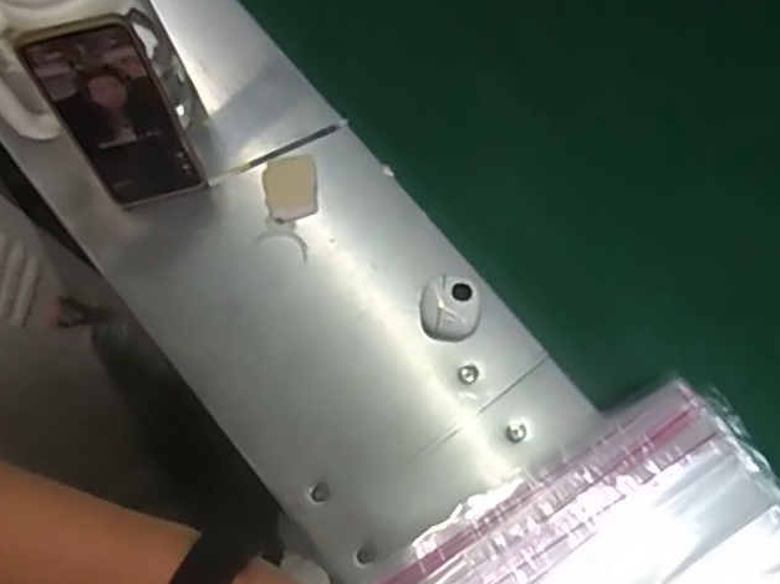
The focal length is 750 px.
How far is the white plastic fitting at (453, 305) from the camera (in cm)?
60.7
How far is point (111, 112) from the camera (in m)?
0.57
